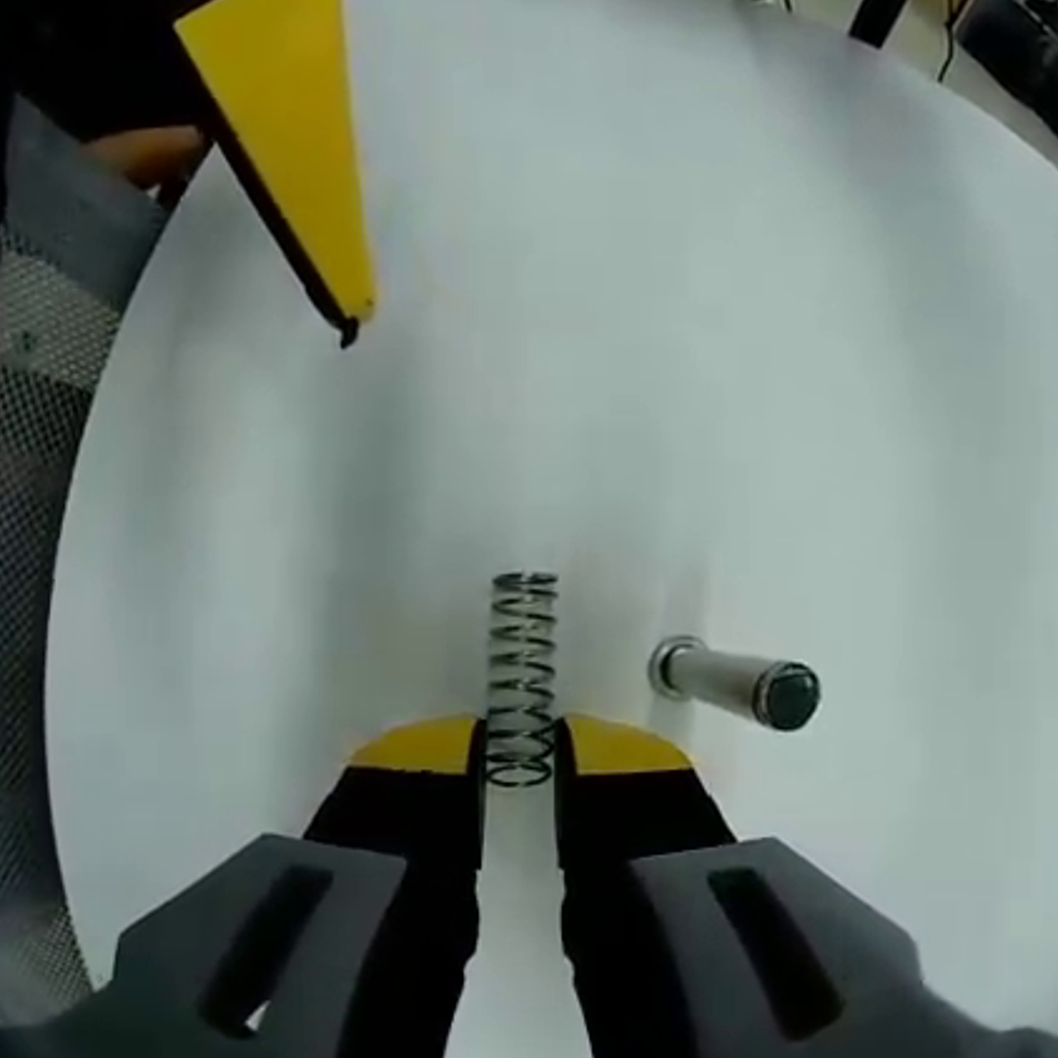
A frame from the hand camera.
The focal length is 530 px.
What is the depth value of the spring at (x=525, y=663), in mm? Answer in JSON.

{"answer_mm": 122}

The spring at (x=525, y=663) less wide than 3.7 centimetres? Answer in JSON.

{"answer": true}

